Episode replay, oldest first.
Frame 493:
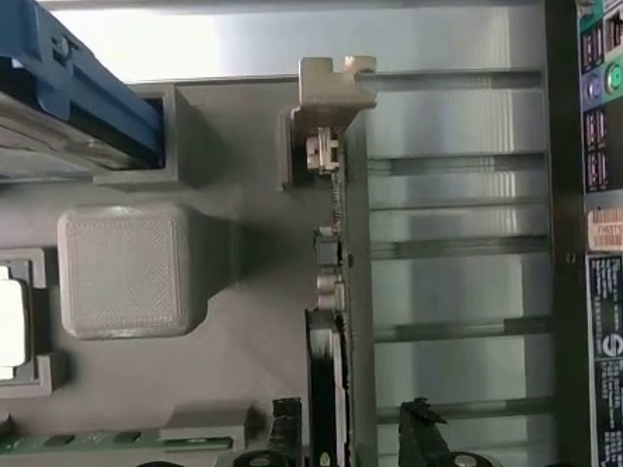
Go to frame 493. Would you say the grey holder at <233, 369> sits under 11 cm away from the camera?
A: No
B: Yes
A
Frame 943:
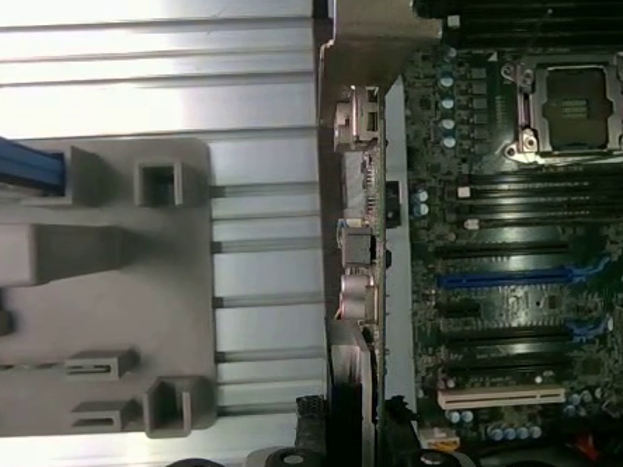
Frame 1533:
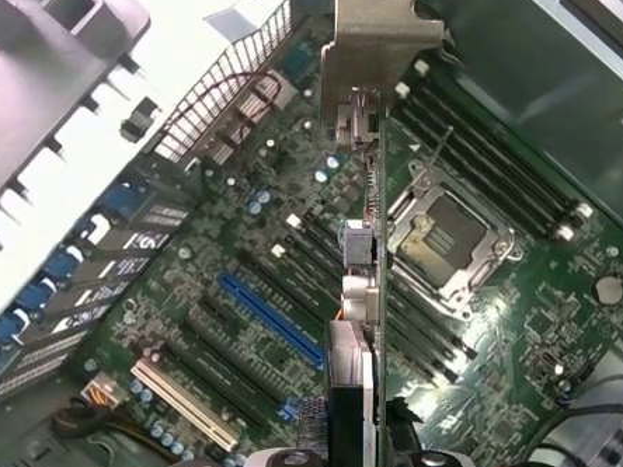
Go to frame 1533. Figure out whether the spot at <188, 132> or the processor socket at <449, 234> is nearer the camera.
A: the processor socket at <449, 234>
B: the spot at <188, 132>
B
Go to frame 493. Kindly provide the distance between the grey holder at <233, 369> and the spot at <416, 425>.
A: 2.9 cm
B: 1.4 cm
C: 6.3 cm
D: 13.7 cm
D
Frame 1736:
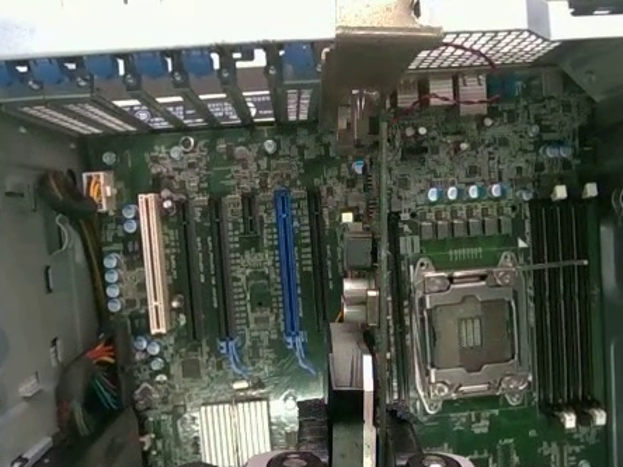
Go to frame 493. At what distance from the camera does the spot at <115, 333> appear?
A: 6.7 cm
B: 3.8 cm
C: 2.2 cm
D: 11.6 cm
D
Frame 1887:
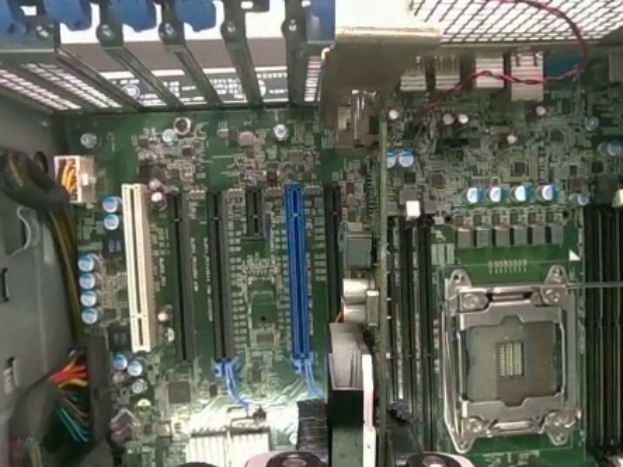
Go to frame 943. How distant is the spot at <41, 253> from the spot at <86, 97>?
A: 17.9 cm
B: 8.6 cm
A
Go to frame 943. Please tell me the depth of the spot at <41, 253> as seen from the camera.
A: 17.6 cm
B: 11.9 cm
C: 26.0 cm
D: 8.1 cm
C
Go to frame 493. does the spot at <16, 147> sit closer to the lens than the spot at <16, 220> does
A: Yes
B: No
A
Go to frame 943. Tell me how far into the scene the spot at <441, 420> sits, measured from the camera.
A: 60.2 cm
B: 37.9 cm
B
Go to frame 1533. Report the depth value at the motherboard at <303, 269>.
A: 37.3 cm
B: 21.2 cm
A
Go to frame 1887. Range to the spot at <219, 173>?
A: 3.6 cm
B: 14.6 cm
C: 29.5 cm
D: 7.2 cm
C
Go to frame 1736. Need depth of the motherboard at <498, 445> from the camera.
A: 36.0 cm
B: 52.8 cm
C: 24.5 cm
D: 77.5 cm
A
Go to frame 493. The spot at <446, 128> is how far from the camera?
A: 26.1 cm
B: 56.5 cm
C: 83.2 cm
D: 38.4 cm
A
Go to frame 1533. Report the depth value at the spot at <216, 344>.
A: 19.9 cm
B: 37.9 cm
B
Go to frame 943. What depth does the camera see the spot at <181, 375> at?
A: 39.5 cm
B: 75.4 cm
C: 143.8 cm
A
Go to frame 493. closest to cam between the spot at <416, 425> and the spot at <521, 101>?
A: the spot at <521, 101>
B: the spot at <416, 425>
B
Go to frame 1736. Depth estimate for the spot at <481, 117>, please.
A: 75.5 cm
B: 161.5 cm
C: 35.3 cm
C
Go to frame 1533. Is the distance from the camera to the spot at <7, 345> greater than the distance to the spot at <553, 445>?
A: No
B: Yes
A
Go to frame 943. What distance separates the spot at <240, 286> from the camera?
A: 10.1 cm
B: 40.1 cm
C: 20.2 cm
B
